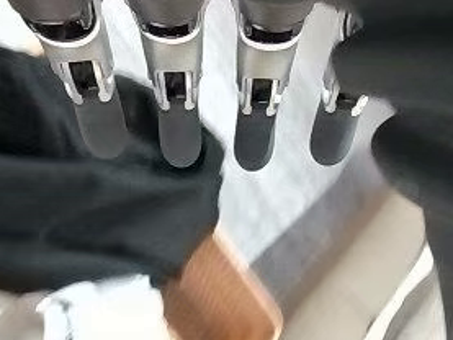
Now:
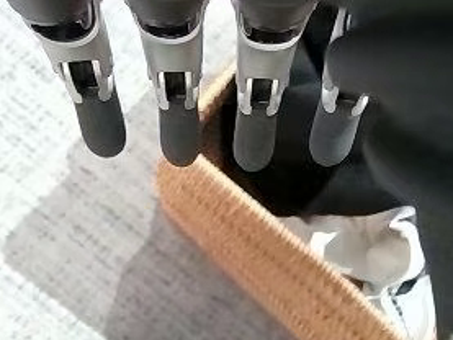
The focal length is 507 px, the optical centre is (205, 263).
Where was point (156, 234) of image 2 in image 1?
out of view
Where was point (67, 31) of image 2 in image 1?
on the gripper
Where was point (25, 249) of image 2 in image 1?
out of view
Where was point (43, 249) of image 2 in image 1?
out of view
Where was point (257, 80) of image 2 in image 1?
on the gripper
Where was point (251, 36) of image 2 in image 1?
on the gripper
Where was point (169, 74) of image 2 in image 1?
on the gripper
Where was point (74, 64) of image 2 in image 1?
on the gripper
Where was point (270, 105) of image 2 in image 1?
on the gripper
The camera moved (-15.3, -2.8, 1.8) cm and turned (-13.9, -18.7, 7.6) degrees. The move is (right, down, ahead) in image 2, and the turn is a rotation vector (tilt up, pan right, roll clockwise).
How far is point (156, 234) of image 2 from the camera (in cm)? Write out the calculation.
In image 1: out of view, so can't triangulate
Estimated depth ≈ 57.1 cm
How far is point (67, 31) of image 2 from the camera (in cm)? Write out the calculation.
In image 1: it moves with the camera, so can't triangulate
Estimated depth ≈ 12.1 cm
